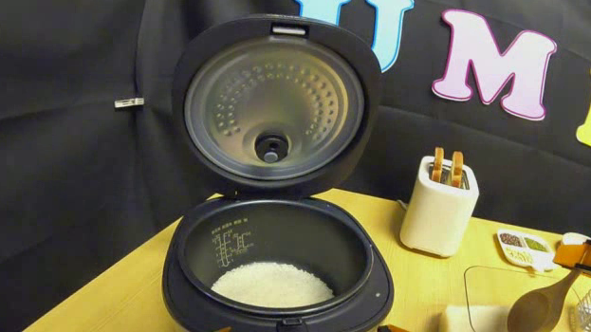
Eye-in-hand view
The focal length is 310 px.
Q1. What's the distance to the spot at pixel (434, 53) from the camera position?
A1. The depth of the spot at pixel (434, 53) is 0.711m.

Q2. What's the distance to the spot at pixel (524, 22) from the camera position?
A2. The depth of the spot at pixel (524, 22) is 0.592m.

Q3. What's the distance to the spot at pixel (285, 56) from the camera position?
A3. The depth of the spot at pixel (285, 56) is 0.296m.

Q4. What's the distance to the spot at pixel (152, 285) from the camera position?
A4. The depth of the spot at pixel (152, 285) is 0.413m.

Q5. What's the distance to the spot at pixel (276, 133) from the camera position?
A5. The depth of the spot at pixel (276, 133) is 0.372m.

Q6. What's the distance to the spot at pixel (330, 159) from the camera position?
A6. The depth of the spot at pixel (330, 159) is 0.394m.

Q7. what depth is the spot at pixel (480, 322) at
A7. The spot at pixel (480, 322) is at a depth of 0.304m.

